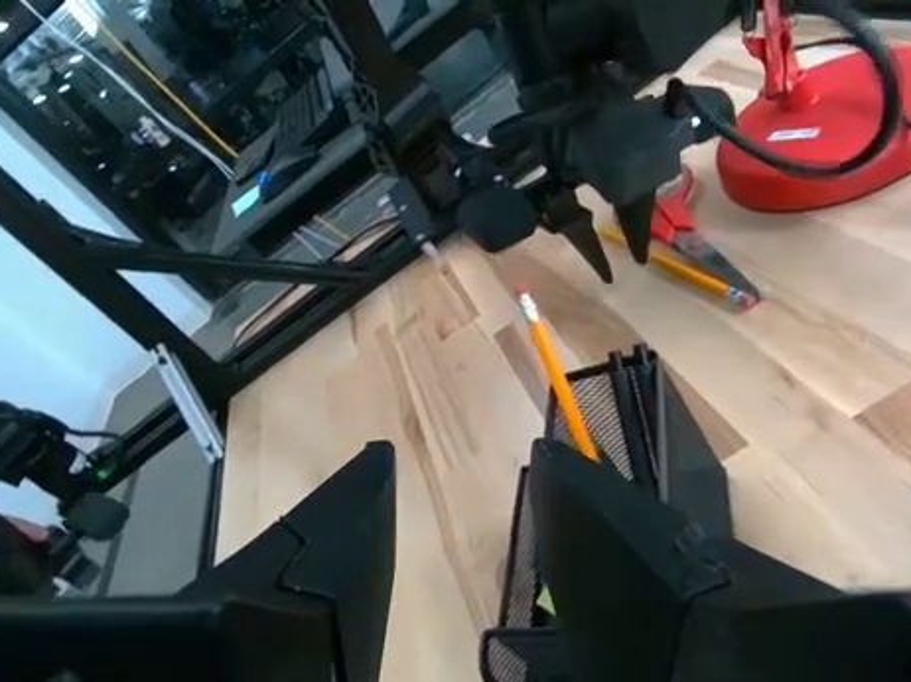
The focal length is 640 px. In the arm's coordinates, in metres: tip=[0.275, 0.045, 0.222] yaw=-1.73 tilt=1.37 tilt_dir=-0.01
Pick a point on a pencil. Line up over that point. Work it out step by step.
Pencil: pixel (549, 357)
Going straight down, the gripper lands: below the image
Error right in the image ≈ -0.013 m
Error up in the image ≈ 0.178 m
Image right, in the arm's axes = (cos(yaw), sin(yaw)) = (cos(-1.73), sin(-1.73)) = (-0.159, -0.987)
Image up, in the arm's axes = (-sin(yaw), cos(yaw)) = (0.987, -0.159)
Move = error right * image right + error up * image up = -0.013 * (-0.159, -0.987) + 0.178 * (0.987, -0.159) = (0.178, -0.015) m
Target = tip + move = (0.275, 0.045) + (0.178, -0.015) = (0.453, 0.030) m
Length of the move = sqrt(0.178^2 + (-0.015)^2) = 0.179 m
Lined up before the move (within 0.02 m)? 0.179 >= 0.02, so no
